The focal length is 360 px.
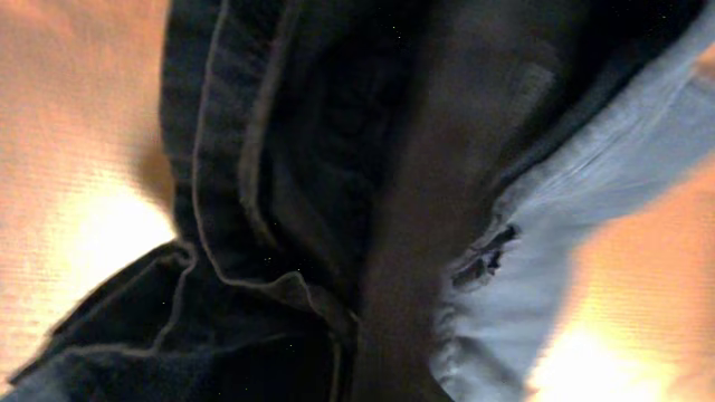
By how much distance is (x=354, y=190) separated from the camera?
0.210 m

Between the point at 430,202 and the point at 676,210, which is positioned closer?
the point at 430,202

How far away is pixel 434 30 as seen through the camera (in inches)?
8.03

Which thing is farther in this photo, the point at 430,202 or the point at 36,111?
the point at 430,202

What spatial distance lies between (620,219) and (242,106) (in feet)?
1.029

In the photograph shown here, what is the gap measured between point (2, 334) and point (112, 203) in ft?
0.258

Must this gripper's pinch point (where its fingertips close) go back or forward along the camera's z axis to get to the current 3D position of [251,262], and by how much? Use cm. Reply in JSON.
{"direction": "forward", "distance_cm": 8.7}

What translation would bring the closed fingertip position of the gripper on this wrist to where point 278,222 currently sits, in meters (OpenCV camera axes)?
(-0.042, -0.022, 0.096)

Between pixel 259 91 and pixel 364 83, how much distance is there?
2.32 inches

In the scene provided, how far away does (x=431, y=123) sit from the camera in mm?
212

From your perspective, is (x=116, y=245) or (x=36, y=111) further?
(x=116, y=245)

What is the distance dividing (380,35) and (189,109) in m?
0.109

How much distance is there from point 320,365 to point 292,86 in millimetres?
160

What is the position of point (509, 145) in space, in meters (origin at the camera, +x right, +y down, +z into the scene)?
(0.094, -0.035, 0.228)

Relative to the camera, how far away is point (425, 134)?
212 millimetres

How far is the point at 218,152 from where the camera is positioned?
0.607ft

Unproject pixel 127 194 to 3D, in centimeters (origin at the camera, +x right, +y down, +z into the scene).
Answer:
(-11.2, -0.3, 17.4)

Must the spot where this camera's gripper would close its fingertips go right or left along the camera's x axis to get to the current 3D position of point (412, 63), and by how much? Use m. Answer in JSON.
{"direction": "right", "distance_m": 0.031}

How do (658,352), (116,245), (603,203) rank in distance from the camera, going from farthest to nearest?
(658,352) > (603,203) > (116,245)

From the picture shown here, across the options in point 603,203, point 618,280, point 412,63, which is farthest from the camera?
point 618,280

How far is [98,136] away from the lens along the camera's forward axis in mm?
165

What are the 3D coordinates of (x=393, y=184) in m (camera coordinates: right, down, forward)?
(0.019, -0.010, 0.212)

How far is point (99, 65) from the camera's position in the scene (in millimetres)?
159

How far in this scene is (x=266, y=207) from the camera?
19.0cm

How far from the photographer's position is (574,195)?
277 mm

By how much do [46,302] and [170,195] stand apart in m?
0.076

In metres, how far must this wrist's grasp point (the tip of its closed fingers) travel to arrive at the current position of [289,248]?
0.104
